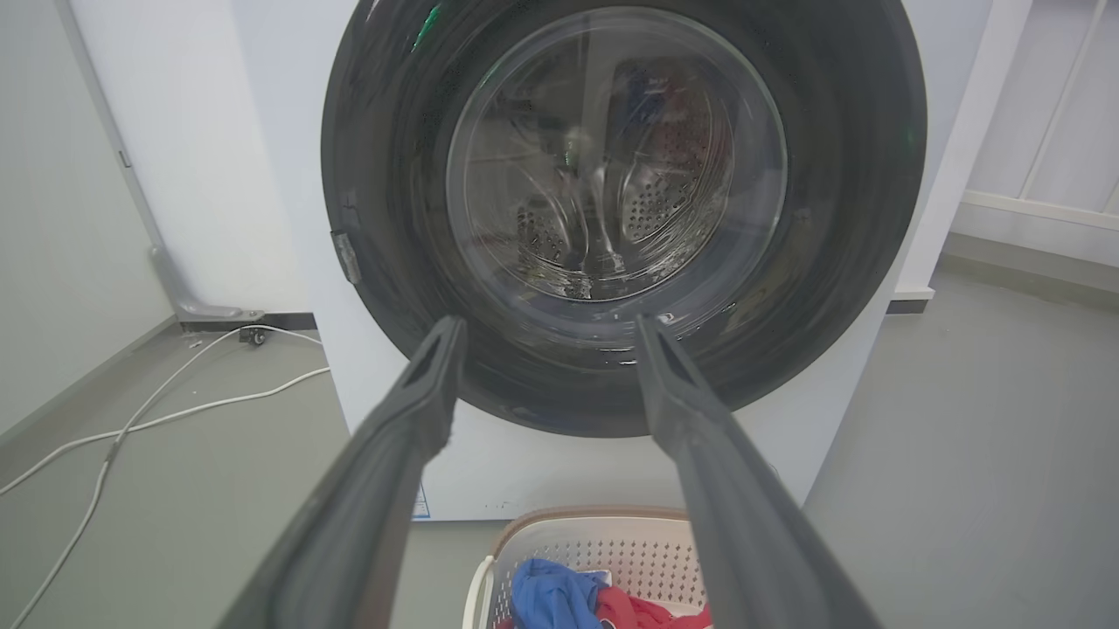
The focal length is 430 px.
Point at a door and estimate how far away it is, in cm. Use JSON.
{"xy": [384, 174], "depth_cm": 35.5}
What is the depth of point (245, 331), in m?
1.083
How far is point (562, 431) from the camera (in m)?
0.464
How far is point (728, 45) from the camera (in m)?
0.325
